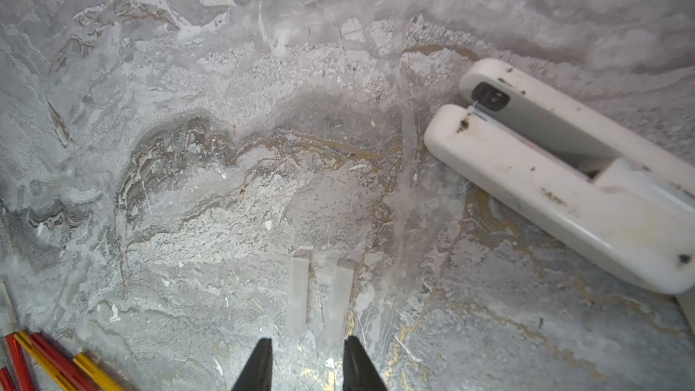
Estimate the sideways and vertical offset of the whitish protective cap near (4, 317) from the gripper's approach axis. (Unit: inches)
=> It's 11.8 in left and 4.6 in down.
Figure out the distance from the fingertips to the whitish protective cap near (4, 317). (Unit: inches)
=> I estimate 13.5 in.
